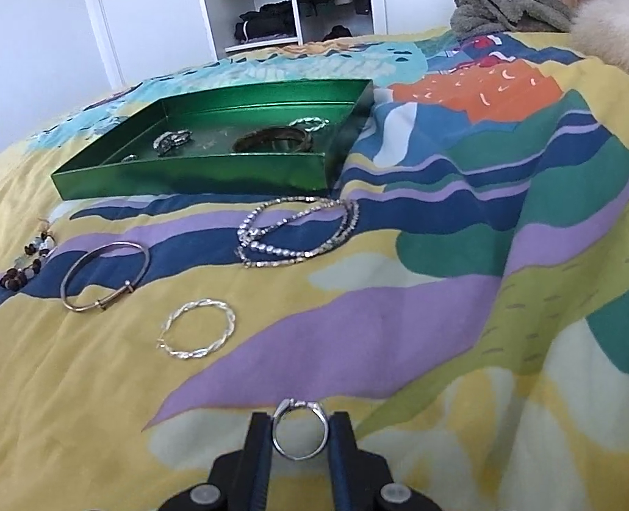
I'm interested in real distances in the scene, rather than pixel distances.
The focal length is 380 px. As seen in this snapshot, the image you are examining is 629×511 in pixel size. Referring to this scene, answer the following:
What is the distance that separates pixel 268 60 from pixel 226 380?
0.797m

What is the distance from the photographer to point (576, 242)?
152mm

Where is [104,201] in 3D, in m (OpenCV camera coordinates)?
(-0.195, -0.058, 0.312)

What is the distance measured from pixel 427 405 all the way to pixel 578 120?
22.5 centimetres

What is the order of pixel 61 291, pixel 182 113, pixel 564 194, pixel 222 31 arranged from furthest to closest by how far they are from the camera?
pixel 222 31 > pixel 182 113 > pixel 61 291 > pixel 564 194

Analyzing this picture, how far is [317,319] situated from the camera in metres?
0.168

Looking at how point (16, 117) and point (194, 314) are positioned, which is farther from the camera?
point (16, 117)

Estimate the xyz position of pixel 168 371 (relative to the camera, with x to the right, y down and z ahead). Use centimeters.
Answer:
(-6.8, 5.2, 15.8)

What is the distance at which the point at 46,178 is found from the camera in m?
0.426

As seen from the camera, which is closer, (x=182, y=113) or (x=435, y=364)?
(x=435, y=364)

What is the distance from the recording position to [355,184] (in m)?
0.246

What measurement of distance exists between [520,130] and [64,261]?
0.370 metres

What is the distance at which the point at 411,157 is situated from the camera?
0.261 meters

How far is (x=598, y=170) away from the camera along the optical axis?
0.550ft

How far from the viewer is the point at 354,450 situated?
9.2 cm

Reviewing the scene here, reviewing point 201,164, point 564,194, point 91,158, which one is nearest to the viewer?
point 564,194

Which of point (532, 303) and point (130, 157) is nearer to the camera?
point (532, 303)

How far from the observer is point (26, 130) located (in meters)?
1.654

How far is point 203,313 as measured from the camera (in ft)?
0.611

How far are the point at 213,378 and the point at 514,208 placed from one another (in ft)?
0.648

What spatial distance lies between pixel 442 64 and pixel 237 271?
549mm

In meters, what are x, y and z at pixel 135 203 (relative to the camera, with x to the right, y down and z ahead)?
(-0.155, -0.051, 0.301)

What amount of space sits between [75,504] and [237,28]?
1.942 metres
